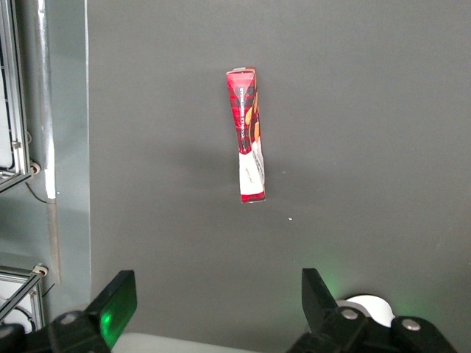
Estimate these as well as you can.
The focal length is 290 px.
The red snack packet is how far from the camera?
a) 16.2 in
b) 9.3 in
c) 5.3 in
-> a) 16.2 in
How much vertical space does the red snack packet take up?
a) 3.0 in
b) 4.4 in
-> b) 4.4 in
